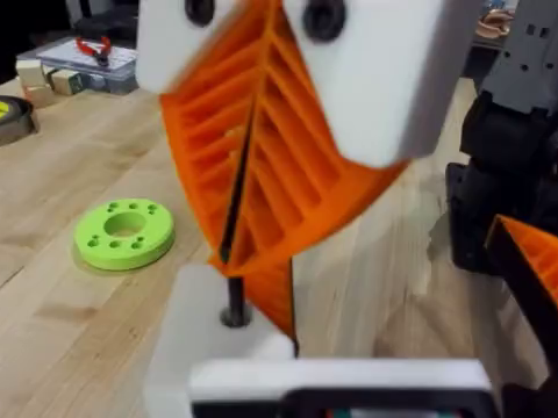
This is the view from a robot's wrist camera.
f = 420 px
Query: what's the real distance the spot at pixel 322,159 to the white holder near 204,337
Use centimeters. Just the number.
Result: 5.8
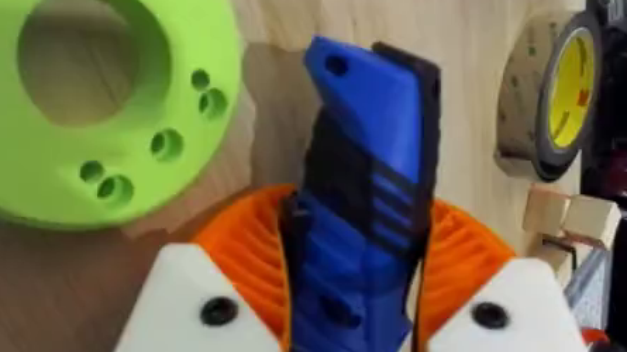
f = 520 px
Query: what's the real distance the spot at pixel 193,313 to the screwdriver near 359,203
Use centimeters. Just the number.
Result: 6.1
